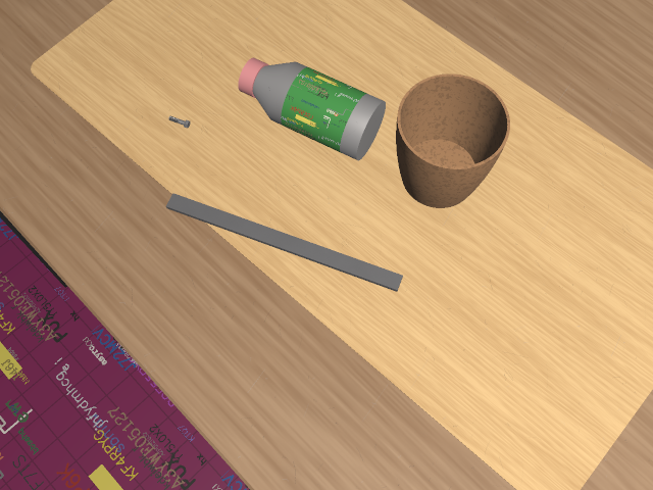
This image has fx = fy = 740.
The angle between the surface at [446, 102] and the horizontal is 84°.
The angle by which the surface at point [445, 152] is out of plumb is 90°.
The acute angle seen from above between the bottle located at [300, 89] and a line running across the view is 28°.
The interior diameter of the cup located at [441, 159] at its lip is 8 cm.
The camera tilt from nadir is 24°.
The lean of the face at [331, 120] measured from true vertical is 47°.
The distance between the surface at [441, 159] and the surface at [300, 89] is 13 cm.
